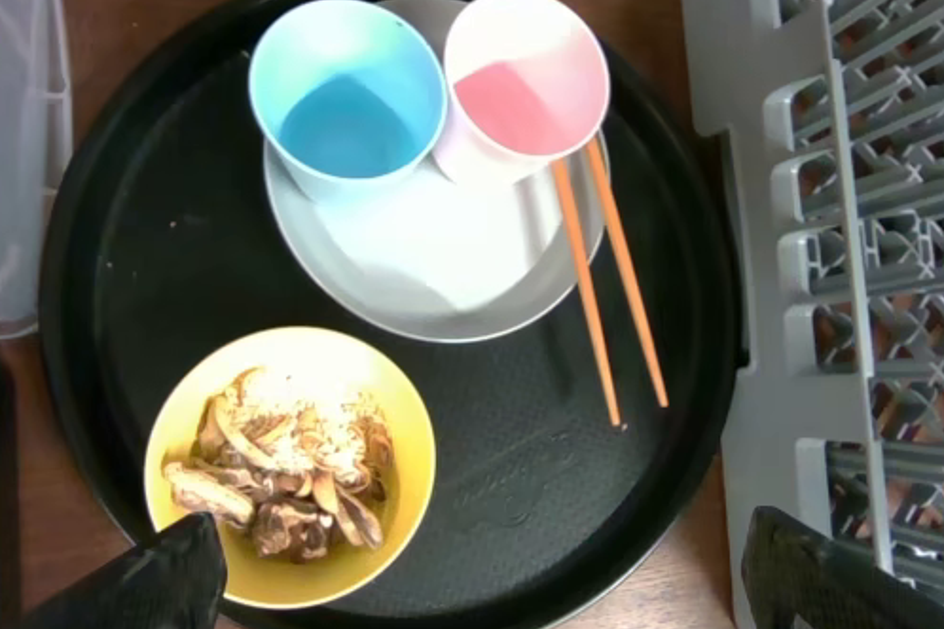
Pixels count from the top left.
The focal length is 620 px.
Q1. Looking at this frame, how far are the fingertips from the blue cup at column 345, row 80? Roughly is fine. Tell me briefly.
A1. Looks like 24 cm.

Q2. State whether the round black tray at column 173, row 275 appears left or right of the gripper. Tell me briefly.
A2. Easy: left.

Q3. What's the camera depth reading for the round black tray at column 173, row 275? Roughly is fine. Tell me briefly.
A3. Roughly 30 cm from the viewpoint.

